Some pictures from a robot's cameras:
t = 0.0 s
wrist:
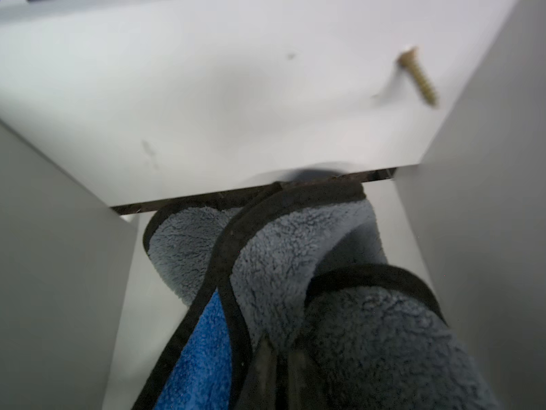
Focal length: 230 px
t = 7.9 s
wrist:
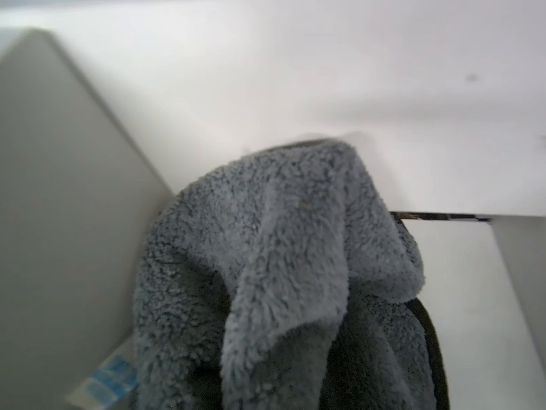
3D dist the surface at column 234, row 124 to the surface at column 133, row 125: 3.2 cm.
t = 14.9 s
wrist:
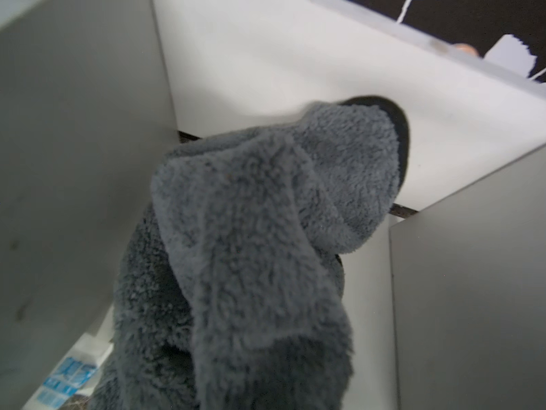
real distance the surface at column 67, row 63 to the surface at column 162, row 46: 4.6 cm.
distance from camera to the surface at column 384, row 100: 9.7 cm.
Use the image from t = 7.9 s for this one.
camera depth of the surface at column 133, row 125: 7.4 cm.
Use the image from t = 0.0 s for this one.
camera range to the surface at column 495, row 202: 8.3 cm.
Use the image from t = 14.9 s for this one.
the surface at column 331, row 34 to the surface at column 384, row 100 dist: 3.3 cm.
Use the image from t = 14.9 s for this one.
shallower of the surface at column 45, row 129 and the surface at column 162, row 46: The surface at column 45, row 129.
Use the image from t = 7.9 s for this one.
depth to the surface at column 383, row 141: 7.1 cm.
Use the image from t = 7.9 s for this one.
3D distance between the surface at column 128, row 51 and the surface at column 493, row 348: 17.8 cm.
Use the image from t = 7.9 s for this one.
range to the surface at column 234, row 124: 7.1 cm.
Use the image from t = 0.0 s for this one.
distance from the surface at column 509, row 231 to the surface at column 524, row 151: 2.7 cm.
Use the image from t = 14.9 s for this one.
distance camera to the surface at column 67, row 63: 6.5 cm.
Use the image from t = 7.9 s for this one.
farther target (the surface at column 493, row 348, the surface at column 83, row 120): The surface at column 493, row 348.
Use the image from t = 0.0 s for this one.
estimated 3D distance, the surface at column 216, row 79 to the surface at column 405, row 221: 12.8 cm.
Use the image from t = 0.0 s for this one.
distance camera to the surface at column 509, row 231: 8.0 cm.
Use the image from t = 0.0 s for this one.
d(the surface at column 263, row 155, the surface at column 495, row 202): 9.3 cm.
